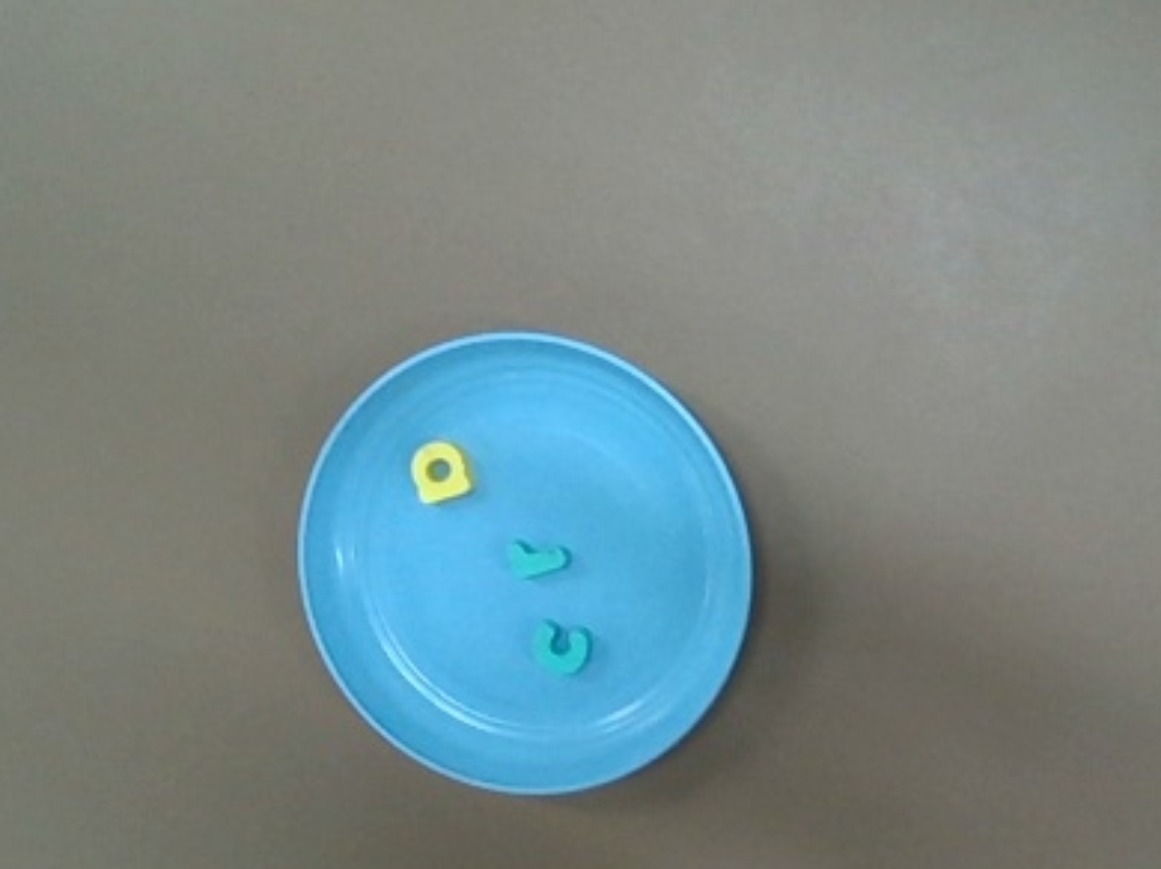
Query: Check whether the blue plate measures more than 29 cm from side to side. Reply YES or NO.
Result: NO
Query: What depth would a depth sensor at the camera report for the blue plate?
Result: 51.3 cm
